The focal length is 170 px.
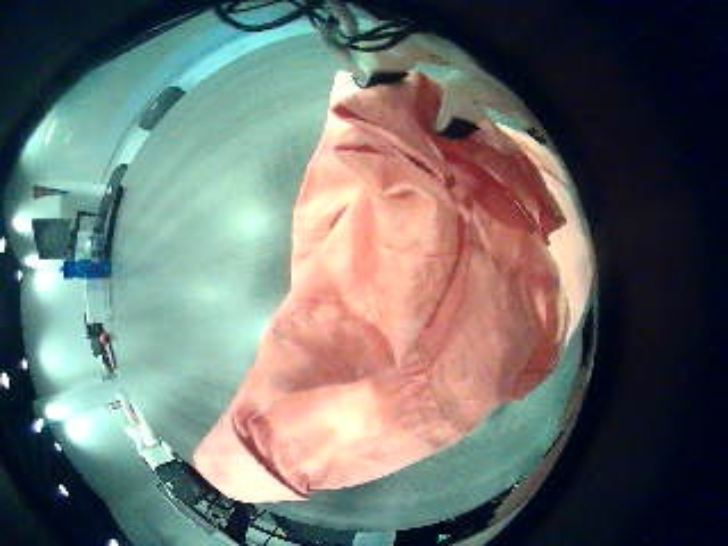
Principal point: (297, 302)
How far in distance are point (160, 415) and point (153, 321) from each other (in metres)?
0.270

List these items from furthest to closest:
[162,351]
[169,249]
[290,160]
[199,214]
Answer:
[162,351], [169,249], [199,214], [290,160]

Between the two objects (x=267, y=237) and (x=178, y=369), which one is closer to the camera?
(x=267, y=237)

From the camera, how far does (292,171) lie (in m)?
0.120

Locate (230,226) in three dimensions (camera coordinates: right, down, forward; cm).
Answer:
(-6.3, -7.4, 14.9)

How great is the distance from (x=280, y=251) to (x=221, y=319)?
0.090 m

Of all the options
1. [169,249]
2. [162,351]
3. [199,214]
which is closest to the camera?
[199,214]

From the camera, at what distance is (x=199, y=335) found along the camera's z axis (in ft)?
0.592

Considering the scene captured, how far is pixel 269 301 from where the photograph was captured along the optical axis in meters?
0.137

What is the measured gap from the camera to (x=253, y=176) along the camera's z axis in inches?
5.35

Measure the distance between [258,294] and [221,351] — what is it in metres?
0.078

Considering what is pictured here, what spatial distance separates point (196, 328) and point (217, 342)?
38 mm

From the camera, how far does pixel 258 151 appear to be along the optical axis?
0.434 feet

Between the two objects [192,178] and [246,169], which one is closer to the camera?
[246,169]

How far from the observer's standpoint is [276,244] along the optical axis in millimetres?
131

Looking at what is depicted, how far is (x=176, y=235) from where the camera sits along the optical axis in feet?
0.632

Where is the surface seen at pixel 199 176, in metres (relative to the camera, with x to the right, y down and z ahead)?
(-0.128, -0.167, 0.171)

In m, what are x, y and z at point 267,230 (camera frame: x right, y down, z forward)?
(-0.024, -0.060, 0.133)

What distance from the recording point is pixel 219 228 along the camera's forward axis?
15.6cm

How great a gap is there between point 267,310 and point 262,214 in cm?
8.2

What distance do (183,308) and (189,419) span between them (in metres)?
0.198

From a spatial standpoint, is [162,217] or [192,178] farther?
[162,217]

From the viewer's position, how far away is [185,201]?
183 millimetres
